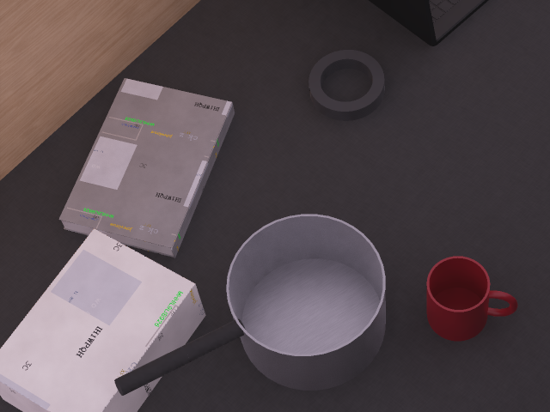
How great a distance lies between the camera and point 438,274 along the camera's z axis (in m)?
1.755

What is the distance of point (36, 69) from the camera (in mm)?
1884

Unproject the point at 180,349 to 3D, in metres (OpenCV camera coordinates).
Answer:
(-0.115, 0.175, 1.661)

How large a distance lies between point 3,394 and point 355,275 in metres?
0.488

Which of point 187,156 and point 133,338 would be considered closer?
point 133,338

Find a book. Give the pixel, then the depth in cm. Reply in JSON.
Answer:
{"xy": [149, 166], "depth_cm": 192.0}

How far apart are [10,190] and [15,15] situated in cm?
29.0

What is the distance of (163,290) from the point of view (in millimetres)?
1742

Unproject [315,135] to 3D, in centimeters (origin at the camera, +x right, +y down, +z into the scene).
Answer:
(5.9, -10.2, 195.3)

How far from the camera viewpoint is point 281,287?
183.0 cm

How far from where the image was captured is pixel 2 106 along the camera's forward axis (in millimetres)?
1871

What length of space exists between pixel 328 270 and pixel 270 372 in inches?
6.90

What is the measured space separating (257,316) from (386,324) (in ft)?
0.562

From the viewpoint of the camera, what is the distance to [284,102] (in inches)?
78.24

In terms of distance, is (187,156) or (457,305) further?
(187,156)

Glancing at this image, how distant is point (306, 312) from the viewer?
1808 millimetres

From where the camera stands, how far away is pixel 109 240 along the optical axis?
5.865ft

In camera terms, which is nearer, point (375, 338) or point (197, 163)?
point (375, 338)
